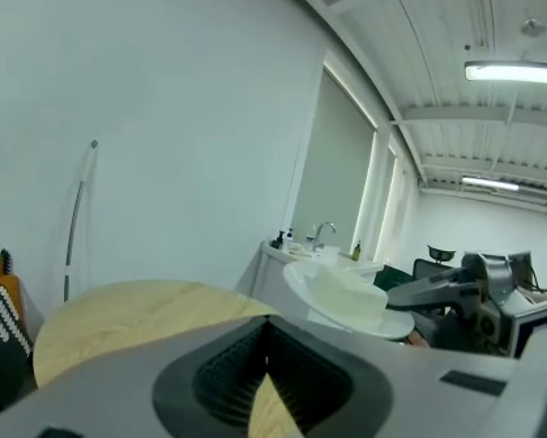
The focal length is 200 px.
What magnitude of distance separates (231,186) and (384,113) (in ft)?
8.081

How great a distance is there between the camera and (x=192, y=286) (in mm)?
617

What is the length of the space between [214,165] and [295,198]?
0.639m

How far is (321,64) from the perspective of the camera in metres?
1.385

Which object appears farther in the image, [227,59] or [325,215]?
[325,215]

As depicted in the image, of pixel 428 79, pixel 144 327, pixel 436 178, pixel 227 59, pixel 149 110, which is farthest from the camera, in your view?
pixel 436 178

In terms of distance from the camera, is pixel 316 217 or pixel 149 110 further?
pixel 316 217

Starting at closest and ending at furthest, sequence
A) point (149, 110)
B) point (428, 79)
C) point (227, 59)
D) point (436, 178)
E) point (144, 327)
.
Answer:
point (144, 327) < point (149, 110) < point (227, 59) < point (428, 79) < point (436, 178)

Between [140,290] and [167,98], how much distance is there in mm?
824

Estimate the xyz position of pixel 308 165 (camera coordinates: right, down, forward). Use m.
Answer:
(0.293, -0.446, 1.597)

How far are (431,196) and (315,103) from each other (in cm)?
413.0

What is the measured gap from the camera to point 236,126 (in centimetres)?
102.2

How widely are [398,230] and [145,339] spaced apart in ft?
13.616

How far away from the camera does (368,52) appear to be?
5.234ft

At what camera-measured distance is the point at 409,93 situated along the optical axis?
2.003m

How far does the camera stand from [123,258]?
0.754 m

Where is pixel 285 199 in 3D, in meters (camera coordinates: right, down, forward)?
(0.081, -0.135, 1.344)

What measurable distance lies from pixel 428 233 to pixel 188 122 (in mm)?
4840

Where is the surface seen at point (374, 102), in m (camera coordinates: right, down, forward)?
(1.228, -1.417, 2.066)

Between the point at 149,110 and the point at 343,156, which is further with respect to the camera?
the point at 343,156

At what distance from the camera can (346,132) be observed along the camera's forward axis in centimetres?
194.6

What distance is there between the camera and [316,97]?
1.401 meters

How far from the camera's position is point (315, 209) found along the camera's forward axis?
1747 mm
